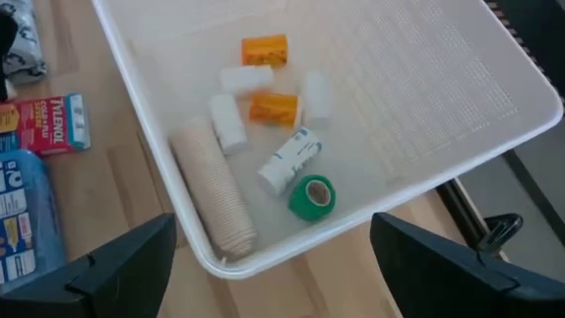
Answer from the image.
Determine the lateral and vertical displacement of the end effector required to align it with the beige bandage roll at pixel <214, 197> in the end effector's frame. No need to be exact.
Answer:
Left 5 cm and down 9 cm
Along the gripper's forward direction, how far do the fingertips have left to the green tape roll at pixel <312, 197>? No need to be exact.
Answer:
Around 25 cm
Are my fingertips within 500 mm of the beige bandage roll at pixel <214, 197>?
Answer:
Yes
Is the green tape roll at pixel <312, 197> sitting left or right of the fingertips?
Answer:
Right
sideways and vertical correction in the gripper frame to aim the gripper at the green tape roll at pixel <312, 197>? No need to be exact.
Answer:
Right 6 cm and down 10 cm
